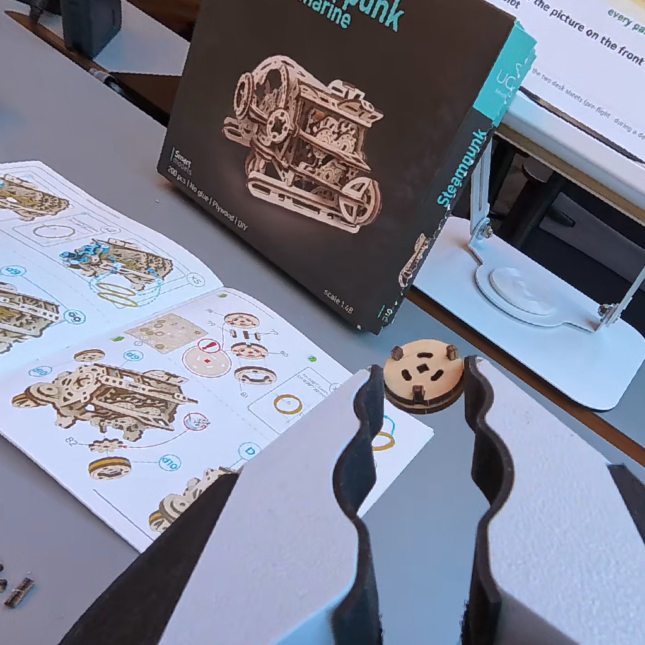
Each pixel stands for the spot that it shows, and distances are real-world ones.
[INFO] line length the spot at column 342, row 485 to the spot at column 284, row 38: 29.8 centimeters
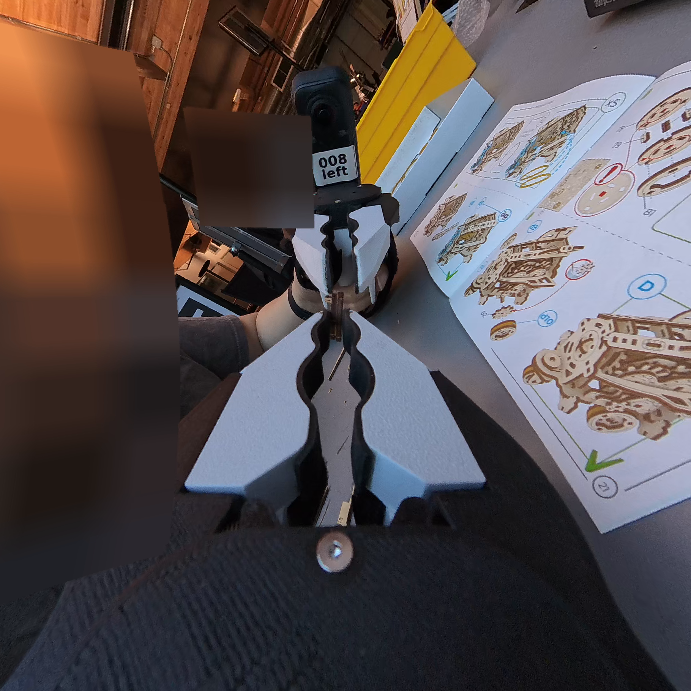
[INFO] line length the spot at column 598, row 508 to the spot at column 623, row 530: 0.7 centimeters
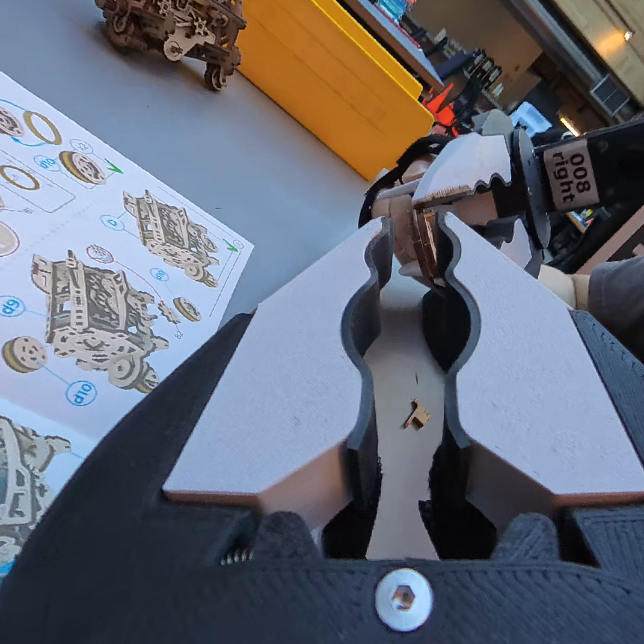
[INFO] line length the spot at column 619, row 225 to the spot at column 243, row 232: 72.9 centimeters
